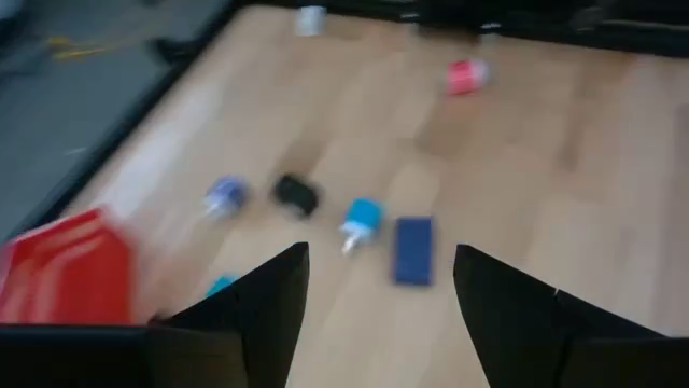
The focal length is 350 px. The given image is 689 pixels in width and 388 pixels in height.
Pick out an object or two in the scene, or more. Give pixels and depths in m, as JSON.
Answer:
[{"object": "dark blue block", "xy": [413, 250], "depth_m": 0.317}]

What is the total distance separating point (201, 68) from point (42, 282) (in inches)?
14.05

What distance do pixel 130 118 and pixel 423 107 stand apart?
414 millimetres

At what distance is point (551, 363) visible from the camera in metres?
0.062

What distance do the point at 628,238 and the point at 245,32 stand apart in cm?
58.2

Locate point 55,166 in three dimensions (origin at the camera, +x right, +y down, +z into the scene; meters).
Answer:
(-1.571, -0.169, 1.853)

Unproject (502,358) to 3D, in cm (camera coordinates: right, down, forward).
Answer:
(3.5, 3.6, 7.8)

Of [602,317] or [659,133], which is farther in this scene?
[659,133]

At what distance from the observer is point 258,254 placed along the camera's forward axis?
0.366 meters

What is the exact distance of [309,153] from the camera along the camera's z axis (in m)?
0.420

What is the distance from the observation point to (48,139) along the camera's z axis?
1.983 meters

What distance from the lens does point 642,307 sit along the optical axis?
10.89 inches

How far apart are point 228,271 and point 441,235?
22.1cm

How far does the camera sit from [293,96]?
47.6 centimetres

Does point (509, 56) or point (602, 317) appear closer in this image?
point (602, 317)

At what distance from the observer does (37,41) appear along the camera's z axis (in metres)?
2.581

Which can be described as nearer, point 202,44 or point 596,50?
point 596,50

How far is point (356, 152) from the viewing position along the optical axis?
408 mm
